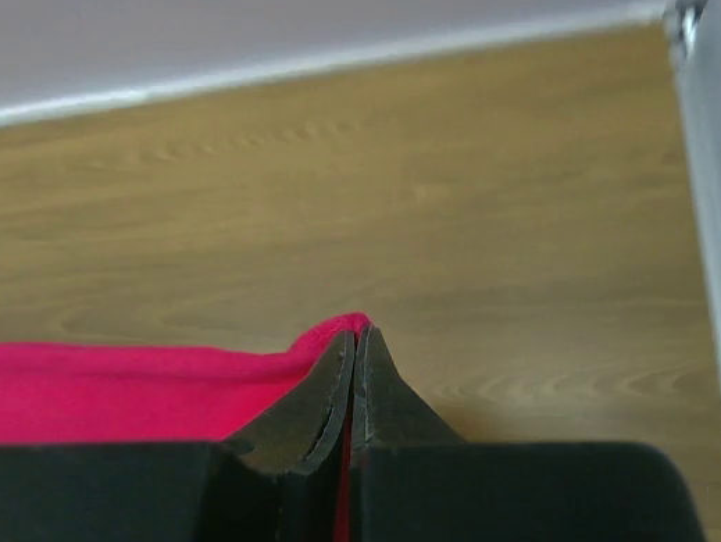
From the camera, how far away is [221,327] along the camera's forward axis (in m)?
0.472

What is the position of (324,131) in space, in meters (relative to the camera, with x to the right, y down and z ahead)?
(-0.033, -0.126, 0.498)

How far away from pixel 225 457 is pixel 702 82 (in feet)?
1.607

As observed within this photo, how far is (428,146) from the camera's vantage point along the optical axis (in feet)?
1.519

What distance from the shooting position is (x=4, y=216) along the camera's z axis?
0.591 m

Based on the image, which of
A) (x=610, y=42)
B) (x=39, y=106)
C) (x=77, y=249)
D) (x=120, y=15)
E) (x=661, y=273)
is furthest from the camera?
(x=39, y=106)

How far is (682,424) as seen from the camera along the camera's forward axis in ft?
1.149

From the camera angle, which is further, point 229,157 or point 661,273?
point 229,157

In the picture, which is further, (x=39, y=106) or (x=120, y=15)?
(x=39, y=106)

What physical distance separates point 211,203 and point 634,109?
369 millimetres

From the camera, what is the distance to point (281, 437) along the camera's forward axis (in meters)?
0.079

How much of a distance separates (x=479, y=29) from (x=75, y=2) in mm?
359

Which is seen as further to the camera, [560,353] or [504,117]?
[504,117]

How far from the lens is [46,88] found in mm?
609

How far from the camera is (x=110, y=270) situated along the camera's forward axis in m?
0.527

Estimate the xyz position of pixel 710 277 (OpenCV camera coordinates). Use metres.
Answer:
(0.243, 0.004, 0.371)

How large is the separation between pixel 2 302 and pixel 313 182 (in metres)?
0.343

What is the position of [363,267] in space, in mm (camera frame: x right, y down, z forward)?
(2, -3, 449)

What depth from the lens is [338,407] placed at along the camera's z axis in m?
0.092

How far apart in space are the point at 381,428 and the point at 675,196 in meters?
0.392

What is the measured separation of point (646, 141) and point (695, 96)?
52mm

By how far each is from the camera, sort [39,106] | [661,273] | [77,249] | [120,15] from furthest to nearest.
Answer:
[39,106] > [77,249] > [120,15] > [661,273]

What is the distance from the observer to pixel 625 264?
38.9 centimetres
